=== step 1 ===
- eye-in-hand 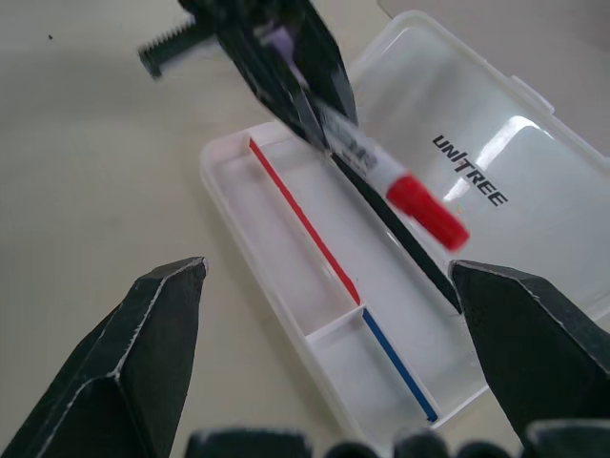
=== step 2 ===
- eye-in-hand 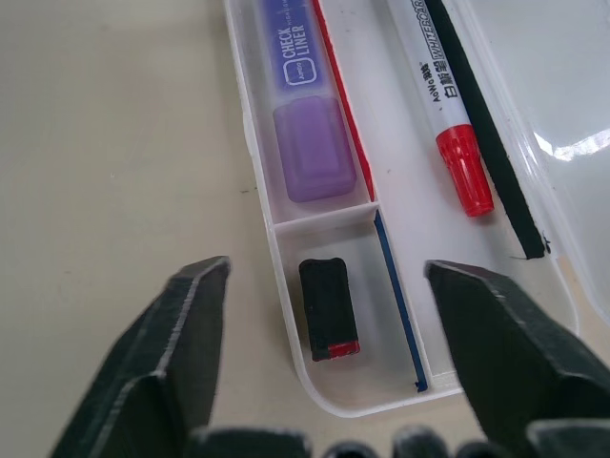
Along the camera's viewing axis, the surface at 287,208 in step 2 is 5.5 inches out.
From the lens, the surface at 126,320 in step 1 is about 2.6 inches away.
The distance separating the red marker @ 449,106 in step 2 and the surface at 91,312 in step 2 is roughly 5.8 inches.
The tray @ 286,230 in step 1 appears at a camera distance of 8.8 inches.
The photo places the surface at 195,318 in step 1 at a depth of 3.6 inches.
